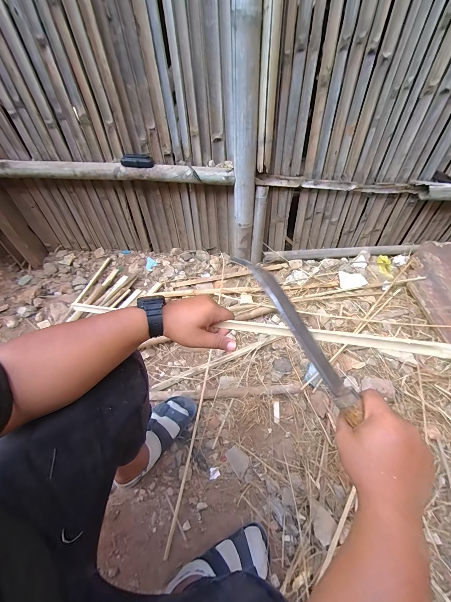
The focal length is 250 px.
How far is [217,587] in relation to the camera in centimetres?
28.5

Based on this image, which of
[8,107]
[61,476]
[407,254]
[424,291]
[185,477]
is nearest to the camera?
[61,476]

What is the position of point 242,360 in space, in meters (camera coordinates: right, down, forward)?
(0.061, 0.209, 0.859)

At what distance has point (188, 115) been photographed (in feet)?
2.604

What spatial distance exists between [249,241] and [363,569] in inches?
38.91

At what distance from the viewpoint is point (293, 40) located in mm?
654

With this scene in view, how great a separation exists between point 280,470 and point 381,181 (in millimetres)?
1076

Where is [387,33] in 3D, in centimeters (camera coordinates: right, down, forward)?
(43.8, -72.1, 66.0)

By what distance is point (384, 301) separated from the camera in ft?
3.280

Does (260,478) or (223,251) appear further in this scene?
(223,251)

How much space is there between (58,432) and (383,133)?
47.01 inches

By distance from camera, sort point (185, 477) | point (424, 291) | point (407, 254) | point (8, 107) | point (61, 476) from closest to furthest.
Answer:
point (61, 476) < point (185, 477) < point (8, 107) < point (424, 291) < point (407, 254)

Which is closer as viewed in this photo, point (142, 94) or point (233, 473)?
point (233, 473)

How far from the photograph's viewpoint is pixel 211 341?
38.0 centimetres

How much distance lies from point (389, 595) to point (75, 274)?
49.95 inches

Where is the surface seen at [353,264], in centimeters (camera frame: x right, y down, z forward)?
(59.0, -16.9, 113.1)

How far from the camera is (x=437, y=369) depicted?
0.810m

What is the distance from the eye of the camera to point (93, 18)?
0.640 m

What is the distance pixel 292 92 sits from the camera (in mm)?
742

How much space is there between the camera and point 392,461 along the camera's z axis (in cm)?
25.6

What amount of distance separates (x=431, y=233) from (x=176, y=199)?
1.191 meters

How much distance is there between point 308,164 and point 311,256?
0.384m

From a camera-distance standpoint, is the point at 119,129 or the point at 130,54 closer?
the point at 130,54
